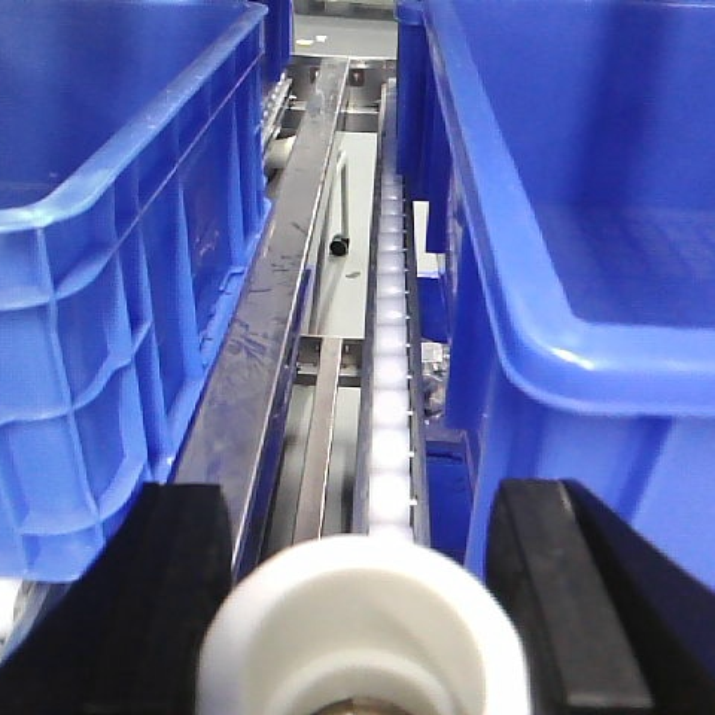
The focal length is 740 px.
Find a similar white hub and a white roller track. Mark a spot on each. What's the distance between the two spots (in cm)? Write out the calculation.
Similar white hub: pixel (365, 633), depth: about 9.5 cm
White roller track: pixel (391, 374), depth: about 46.0 cm
Gap across the image: about 2.4 cm
Depth gap = 46.0 - 9.5 = 36.5 cm
Total distance = sqrt(gap across the image^2 + depth gap^2) = sqrt(2.4^2 + 36.5^2) = 36.6 cm
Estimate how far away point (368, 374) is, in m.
0.463
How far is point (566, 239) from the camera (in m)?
0.581
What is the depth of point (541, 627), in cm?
8.1
